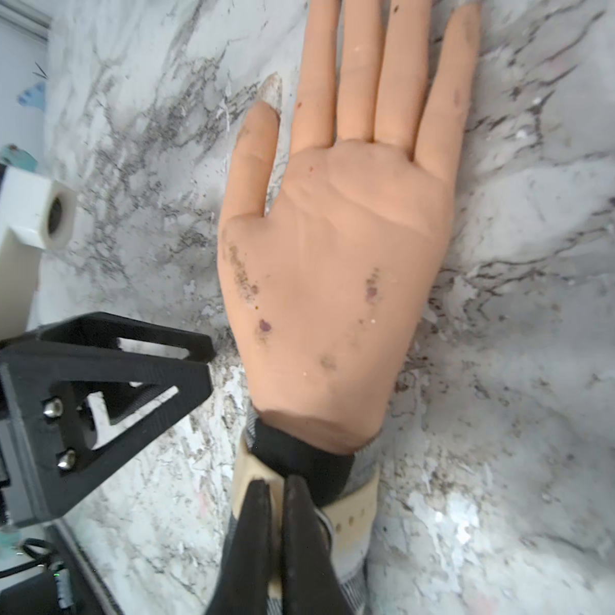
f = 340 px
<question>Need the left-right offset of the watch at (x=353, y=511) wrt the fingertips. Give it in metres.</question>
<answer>Looks like 0.026 m to the right.</answer>
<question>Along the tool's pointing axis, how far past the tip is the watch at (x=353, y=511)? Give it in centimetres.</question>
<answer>It's 0.6 cm.</answer>
